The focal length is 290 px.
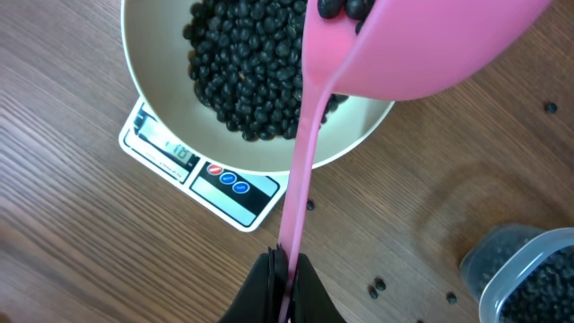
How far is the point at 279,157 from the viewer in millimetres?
199

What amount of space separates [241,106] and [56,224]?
0.243 metres

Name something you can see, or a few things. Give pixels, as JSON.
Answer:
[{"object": "pink scoop", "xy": [421, 45]}]

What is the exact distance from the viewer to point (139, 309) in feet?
1.028

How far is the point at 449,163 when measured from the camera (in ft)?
0.915

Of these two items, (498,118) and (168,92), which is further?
(498,118)

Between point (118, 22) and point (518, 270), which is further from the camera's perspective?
point (118, 22)

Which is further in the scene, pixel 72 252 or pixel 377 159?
pixel 72 252

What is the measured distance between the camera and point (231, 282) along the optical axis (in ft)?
1.000

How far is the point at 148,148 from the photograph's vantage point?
0.263m

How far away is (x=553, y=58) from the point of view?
0.854ft

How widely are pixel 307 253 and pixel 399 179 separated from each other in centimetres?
11.8

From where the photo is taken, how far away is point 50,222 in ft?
0.976

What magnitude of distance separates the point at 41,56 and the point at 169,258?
22.8 cm

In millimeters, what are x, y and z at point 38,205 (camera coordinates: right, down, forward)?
(-252, 46, 295)

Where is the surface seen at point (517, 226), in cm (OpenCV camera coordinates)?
(22.1, 6.2, 27.1)

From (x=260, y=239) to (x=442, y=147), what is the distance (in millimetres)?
199

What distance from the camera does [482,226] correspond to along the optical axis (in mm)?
289
